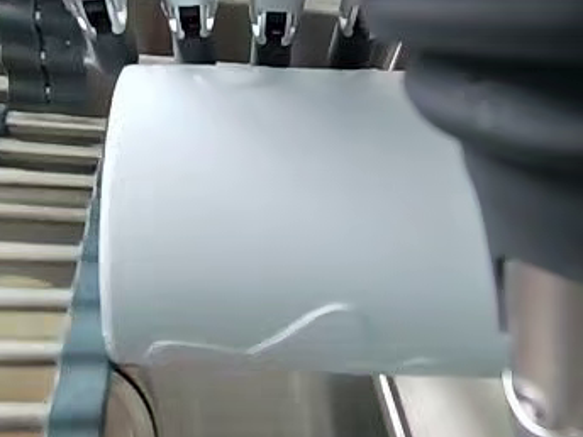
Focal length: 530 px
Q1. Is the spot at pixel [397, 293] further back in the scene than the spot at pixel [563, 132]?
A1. Yes

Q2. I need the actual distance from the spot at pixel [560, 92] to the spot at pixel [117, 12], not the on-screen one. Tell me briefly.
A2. Straight line: 0.150 metres.

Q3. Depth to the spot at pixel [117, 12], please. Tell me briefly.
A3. Somewhere near 0.164 metres.

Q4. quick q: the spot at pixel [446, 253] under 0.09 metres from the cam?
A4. No

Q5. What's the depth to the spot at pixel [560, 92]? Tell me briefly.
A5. Roughly 0.049 metres from the viewpoint.

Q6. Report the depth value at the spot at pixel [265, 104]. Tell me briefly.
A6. Roughly 0.137 metres from the viewpoint.

